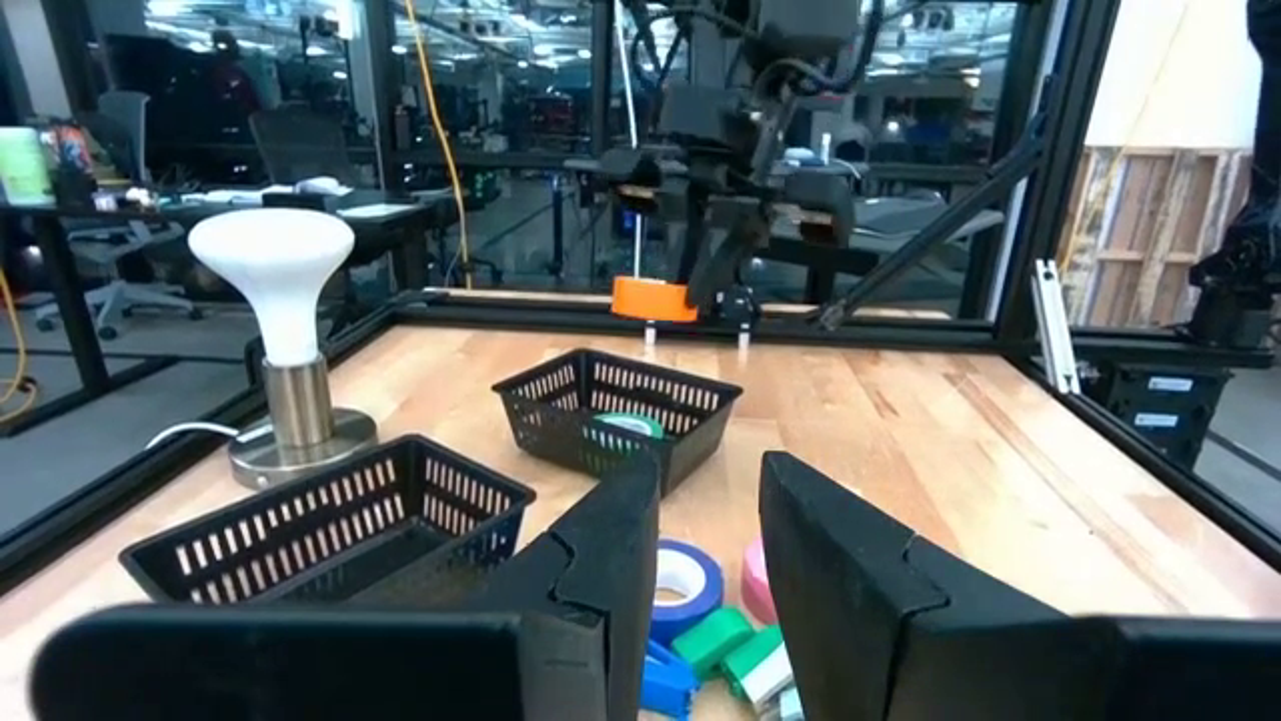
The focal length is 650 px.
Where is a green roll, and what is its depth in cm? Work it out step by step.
Position in the image: (705, 643)
Endpoints: (687, 662), (741, 611)
Size in the image = √((741 - 687)² + (662 - 611)²) = 74 px
True size ≈ 3.6 cm
Distance from the camera = focal length · true size / size in the image = 650 · 3.6 / 74 = 31.6 cm
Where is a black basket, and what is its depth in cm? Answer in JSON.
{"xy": [585, 383], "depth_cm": 56.5}
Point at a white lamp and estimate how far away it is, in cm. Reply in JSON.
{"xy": [273, 249], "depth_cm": 39.6}
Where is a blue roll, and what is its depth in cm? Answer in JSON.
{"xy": [691, 577], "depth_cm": 34.4}
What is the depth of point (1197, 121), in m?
3.284
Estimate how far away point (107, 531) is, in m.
0.397
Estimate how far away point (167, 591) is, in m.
0.293
